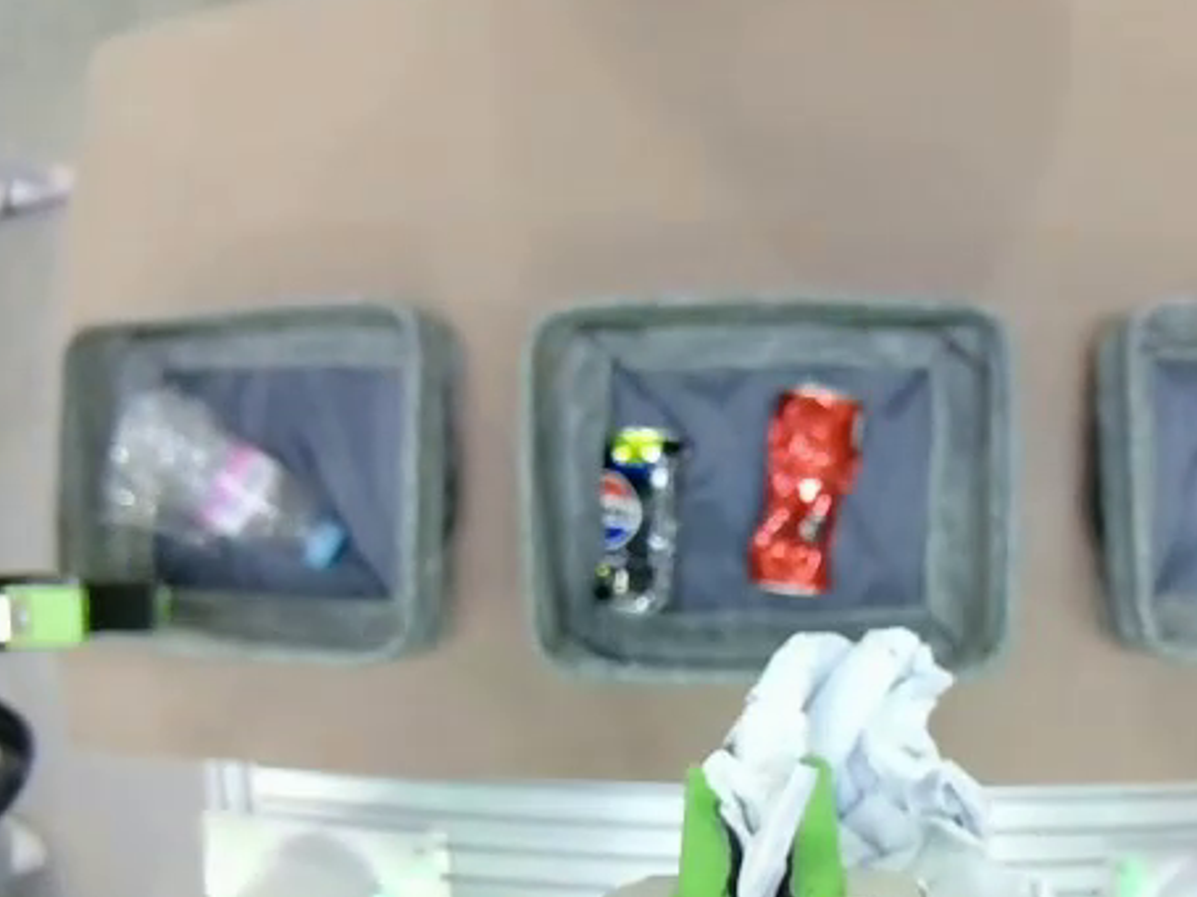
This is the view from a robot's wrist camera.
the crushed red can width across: 4.9 cm
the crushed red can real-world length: 12.5 cm
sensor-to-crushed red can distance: 57.2 cm
